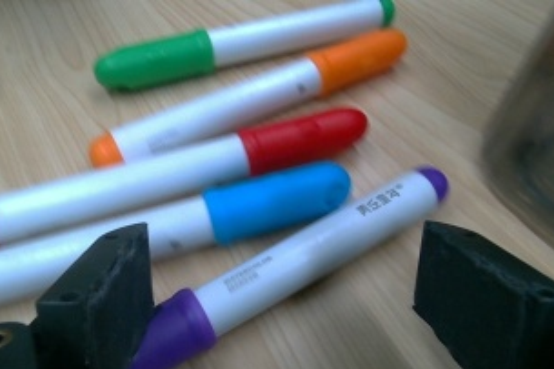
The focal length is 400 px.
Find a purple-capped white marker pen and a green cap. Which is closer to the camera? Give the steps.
Purple-capped white marker pen: pixel (198, 313), depth: about 10.2 cm
Green cap: pixel (142, 66), depth: about 15.3 cm
Depths: 10.2 < 15.3
Answer: purple-capped white marker pen
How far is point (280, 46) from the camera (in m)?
0.170
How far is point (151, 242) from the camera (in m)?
0.114
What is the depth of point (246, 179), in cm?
13.2
